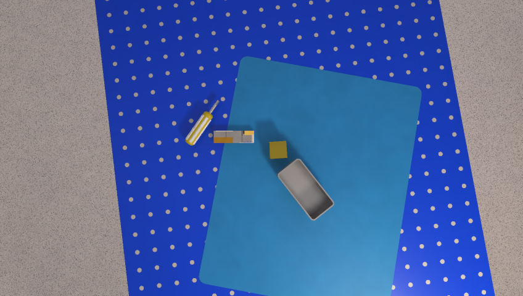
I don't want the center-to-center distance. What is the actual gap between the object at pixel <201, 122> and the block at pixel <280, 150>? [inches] 4.9
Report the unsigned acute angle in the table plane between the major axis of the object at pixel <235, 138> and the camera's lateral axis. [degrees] 0
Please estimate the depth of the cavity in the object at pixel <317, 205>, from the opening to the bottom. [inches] 1.5
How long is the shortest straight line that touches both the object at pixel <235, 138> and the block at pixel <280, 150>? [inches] 1.2
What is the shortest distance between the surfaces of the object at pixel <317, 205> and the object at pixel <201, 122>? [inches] 6.6
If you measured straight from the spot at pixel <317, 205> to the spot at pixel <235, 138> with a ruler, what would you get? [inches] 8.3
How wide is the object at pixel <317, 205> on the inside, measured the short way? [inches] 1.9
